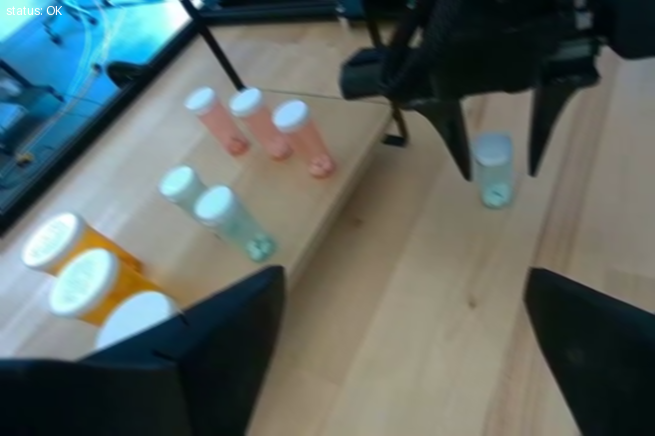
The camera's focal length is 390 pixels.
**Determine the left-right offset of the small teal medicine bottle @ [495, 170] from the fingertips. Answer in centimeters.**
7.7 to the right

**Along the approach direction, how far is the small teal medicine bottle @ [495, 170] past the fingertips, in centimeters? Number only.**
17.3

